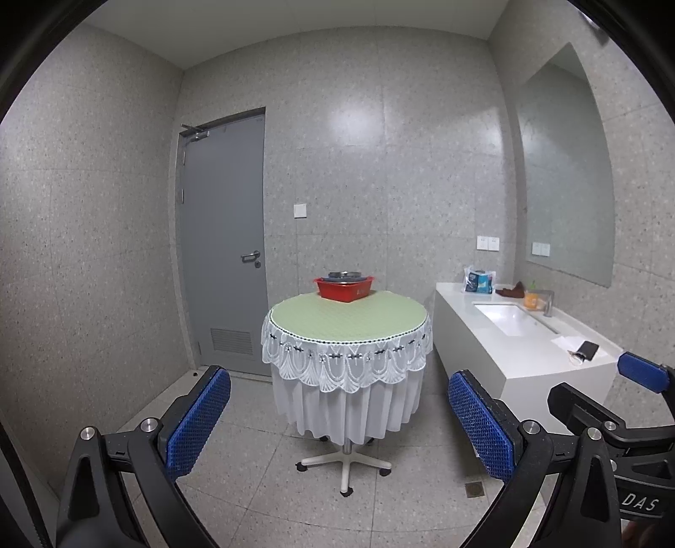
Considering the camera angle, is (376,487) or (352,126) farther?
(352,126)

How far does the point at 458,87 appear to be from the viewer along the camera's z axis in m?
1.322

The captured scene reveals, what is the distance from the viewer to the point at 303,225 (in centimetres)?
164.1

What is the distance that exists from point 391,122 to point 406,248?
84.8cm

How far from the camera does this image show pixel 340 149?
1.510m

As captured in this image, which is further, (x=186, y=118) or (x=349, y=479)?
(x=186, y=118)

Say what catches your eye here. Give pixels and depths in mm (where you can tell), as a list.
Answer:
- red plastic basin [344,290]
- grey door [224,240]: 1710 mm
- white counter [519,342]
- round table [346,321]
- floor drain [475,489]

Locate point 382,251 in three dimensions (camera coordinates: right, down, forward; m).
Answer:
(0.275, -0.230, 1.661)

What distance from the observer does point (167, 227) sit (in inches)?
67.87

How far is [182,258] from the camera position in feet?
5.799

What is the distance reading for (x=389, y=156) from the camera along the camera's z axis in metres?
1.507

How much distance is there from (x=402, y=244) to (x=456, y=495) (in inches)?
58.51

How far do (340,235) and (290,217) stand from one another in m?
0.347

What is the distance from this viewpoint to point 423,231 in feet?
5.287

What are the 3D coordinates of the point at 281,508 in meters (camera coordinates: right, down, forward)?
(-0.248, 0.951, 0.816)

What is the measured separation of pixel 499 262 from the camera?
1.600 meters

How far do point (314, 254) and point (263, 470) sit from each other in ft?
4.276

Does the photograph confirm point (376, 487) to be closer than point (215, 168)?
Yes
